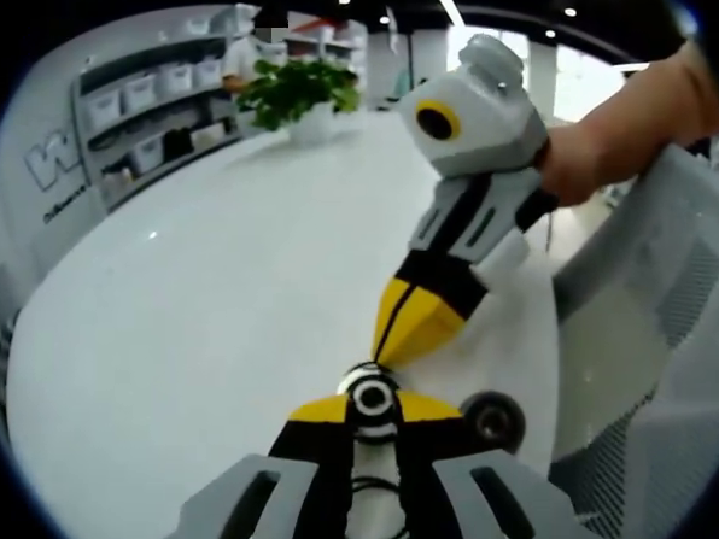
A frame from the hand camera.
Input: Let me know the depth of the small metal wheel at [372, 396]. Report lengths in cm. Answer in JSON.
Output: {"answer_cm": 12}
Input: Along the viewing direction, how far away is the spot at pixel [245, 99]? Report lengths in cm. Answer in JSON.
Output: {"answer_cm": 58}
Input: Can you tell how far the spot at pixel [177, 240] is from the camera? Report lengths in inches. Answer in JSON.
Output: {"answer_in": 13}
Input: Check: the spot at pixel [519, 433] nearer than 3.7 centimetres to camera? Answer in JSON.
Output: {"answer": false}
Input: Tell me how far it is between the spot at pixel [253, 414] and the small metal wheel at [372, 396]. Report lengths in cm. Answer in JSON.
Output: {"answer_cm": 8}
